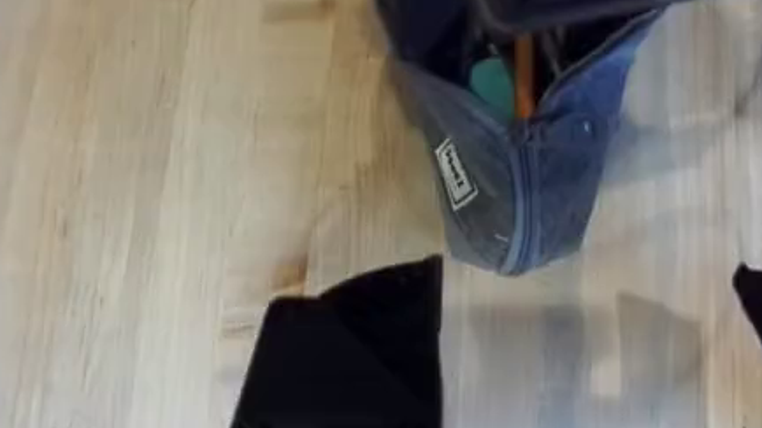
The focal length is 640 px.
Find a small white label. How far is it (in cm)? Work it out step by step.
Pixel: (457, 181)
Edges: (446, 139), (466, 204)
Apparent size = sqrt((466 - 446)^2 + (204 - 139)^2) = 68 px
Physical size ≈ 3.6 cm
Distance from the camera = focal length * physical size / apparent size = 640 * 3.6 / 68 = 33.9 cm
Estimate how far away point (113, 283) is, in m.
0.37
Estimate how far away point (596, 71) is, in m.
0.30
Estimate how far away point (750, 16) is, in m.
0.40
